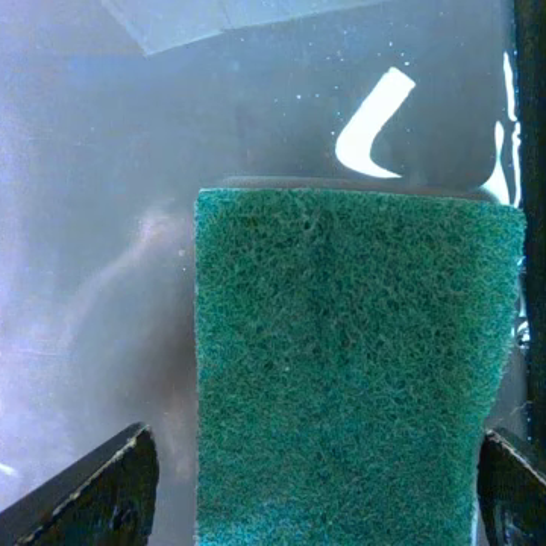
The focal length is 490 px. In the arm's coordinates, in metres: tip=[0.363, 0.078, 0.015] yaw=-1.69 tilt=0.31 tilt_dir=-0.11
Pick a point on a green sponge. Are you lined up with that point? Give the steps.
Green sponge: at (355, 281)
Where the gripper would land: (314, 451)
Error right in the image ≈ 0.007 m
Error up in the image ≈ 0.033 m
Image right, in the arm's axes = (cos(yaw), sin(yaw)) = (cos(-1.69), sin(-1.69)) = (-0.119, -0.993)
Image up, in the arm's axes = (-sin(yaw), cos(yaw)) = (0.993, -0.119)
Move = error right × image right + error up × image up = 0.007 × (-0.119, -0.993) + 0.033 × (0.993, -0.119) = (0.032, -0.011) m
Target = tip + move = (0.363, 0.078) + (0.032, -0.011) = (0.395, 0.067) m
Length of the move = √(0.032² + (-0.011)²) = 0.034 m
Lined up (within 0.02 m)? 0.034 ≥ 0.02, so no
